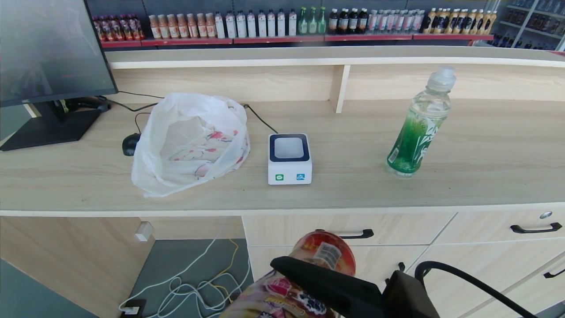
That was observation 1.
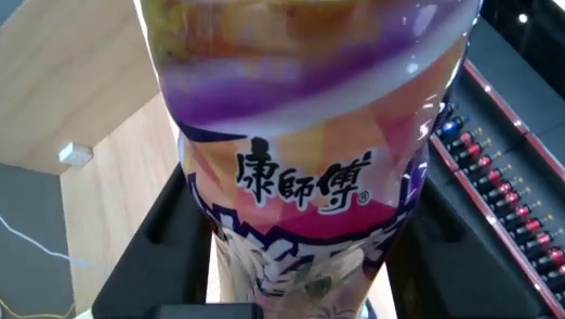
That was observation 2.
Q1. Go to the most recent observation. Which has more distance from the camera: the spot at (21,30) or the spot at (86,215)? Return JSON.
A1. {"value": "spot at (86,215)"}

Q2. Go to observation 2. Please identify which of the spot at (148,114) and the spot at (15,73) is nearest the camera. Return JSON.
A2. {"value": "spot at (15,73)"}

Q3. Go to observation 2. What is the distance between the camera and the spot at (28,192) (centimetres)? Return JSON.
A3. {"value_cm": 126.6}

